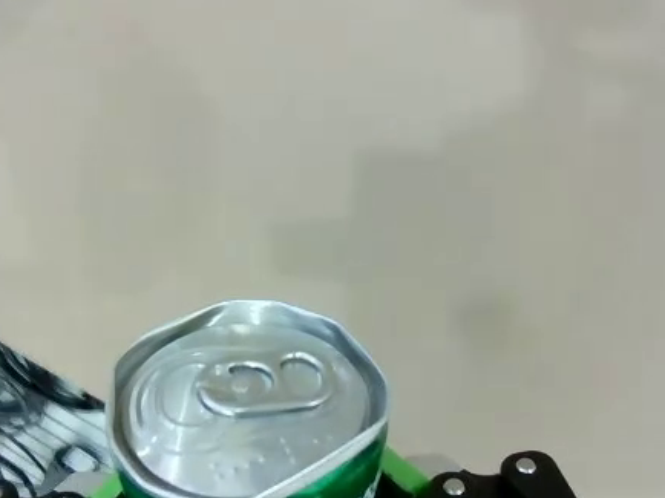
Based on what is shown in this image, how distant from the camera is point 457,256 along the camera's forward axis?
0.809ft

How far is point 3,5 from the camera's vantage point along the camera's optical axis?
0.791 feet

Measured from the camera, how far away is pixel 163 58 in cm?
23.8

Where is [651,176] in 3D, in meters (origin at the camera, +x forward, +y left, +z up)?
(0.213, -0.141, 0.031)

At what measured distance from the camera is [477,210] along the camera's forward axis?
23.6 cm

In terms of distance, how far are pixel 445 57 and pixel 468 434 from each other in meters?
0.193

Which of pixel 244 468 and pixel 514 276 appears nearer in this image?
pixel 244 468

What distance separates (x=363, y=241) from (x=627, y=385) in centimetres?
15.7

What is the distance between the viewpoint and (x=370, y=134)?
23.3 centimetres

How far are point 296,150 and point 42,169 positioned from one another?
149 millimetres

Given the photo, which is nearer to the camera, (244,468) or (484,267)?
(244,468)

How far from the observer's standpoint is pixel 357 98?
229 millimetres

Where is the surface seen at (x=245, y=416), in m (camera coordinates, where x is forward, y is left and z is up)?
(0.088, 0.014, -0.028)

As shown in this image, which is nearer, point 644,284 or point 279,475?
point 279,475

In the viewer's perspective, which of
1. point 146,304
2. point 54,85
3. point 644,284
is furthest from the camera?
point 146,304

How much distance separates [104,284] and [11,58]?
14.0 cm

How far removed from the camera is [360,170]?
0.789ft

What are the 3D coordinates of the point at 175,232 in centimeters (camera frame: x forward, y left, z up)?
(27.3, 8.0, 0.9)

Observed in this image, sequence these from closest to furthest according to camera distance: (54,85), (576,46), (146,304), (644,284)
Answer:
(576,46), (644,284), (54,85), (146,304)

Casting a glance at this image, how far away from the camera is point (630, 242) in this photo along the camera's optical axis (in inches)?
8.88

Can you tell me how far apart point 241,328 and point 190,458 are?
2.8 centimetres

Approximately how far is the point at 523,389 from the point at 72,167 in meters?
0.264

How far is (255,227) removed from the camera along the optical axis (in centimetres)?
26.2
